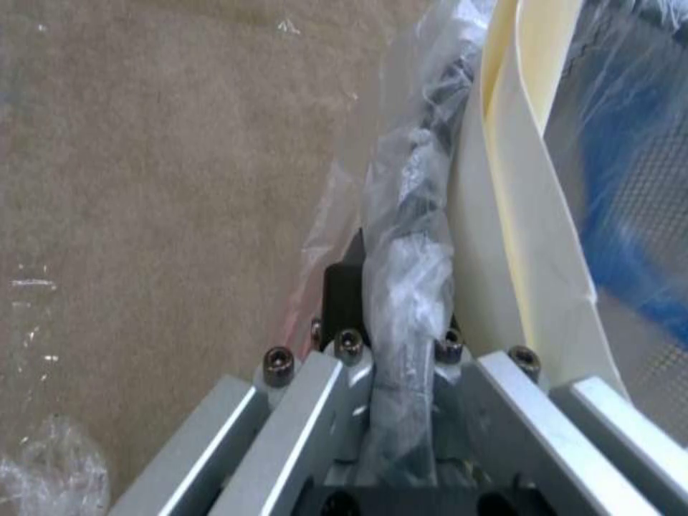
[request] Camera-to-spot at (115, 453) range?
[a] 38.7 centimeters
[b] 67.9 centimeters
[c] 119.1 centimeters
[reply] [a]
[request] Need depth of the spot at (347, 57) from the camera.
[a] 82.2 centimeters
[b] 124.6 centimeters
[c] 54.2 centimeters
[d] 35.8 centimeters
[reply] [a]
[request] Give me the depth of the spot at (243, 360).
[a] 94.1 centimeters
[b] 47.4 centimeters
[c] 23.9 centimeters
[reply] [b]
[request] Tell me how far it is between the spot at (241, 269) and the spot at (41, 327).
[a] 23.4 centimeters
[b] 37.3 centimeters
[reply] [a]
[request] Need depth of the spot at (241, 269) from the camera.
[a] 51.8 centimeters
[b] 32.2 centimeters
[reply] [a]
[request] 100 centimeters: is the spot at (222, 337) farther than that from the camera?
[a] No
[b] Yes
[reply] [a]
